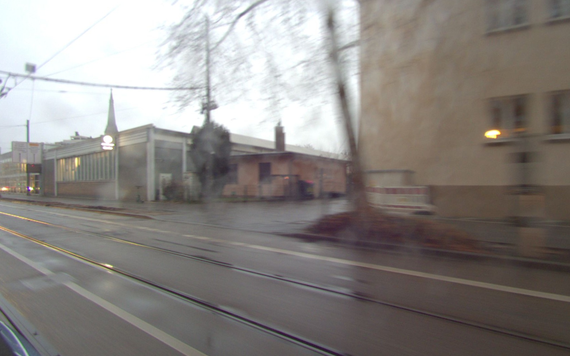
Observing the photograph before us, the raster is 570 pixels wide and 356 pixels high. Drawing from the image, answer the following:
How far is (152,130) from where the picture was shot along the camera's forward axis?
86.5 ft

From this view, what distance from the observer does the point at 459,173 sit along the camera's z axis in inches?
476

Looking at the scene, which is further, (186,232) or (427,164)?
(427,164)

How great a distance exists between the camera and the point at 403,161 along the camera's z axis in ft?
67.2

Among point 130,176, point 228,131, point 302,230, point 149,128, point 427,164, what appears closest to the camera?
point 302,230

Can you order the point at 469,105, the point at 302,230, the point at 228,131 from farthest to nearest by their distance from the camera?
the point at 228,131 → the point at 469,105 → the point at 302,230

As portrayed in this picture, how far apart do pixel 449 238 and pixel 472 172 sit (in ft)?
19.4

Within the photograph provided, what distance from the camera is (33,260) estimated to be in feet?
142

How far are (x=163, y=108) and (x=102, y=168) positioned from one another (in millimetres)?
23188

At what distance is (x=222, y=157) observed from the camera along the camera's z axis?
23275mm

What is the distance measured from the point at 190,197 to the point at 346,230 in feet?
53.7

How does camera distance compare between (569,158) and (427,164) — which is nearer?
(569,158)

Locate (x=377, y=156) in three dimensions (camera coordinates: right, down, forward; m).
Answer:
(5.84, -1.32, 21.30)

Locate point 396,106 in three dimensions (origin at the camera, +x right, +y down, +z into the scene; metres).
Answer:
(6.87, -4.25, 20.72)

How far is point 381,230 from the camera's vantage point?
801 cm

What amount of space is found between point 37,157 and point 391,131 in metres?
45.1

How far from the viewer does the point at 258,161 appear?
84.6 feet

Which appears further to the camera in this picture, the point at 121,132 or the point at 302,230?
the point at 121,132

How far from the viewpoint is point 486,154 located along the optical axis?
11.7 m

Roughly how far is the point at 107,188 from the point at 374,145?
970 inches

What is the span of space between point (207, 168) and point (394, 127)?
40.2 feet

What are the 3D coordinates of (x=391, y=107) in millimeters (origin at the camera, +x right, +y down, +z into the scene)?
(6628, -4255, 20838)

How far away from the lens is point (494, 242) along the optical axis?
734 cm
